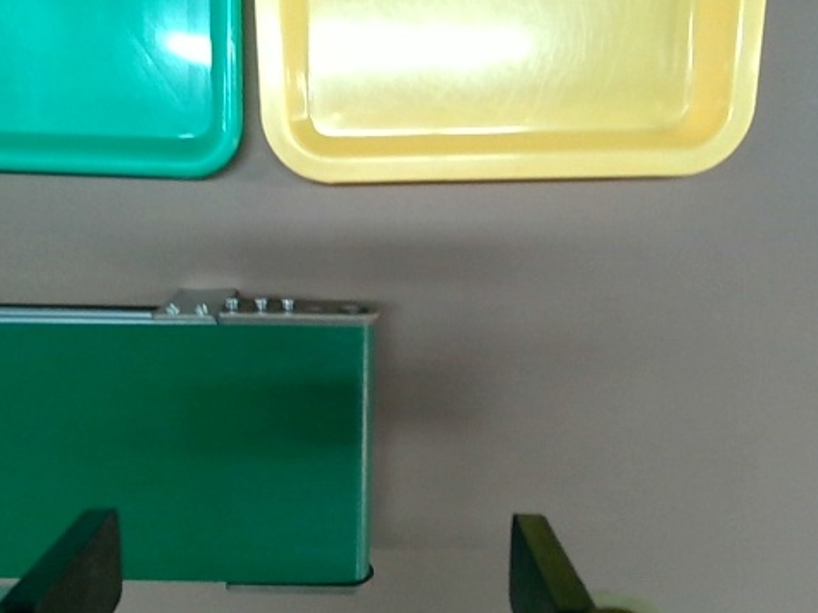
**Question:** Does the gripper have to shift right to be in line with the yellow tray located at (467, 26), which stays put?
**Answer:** yes

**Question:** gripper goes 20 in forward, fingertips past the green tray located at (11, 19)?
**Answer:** yes

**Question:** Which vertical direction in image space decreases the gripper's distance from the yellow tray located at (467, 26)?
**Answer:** up

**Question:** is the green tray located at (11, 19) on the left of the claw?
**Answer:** yes

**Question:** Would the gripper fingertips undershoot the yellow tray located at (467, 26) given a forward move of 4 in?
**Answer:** yes

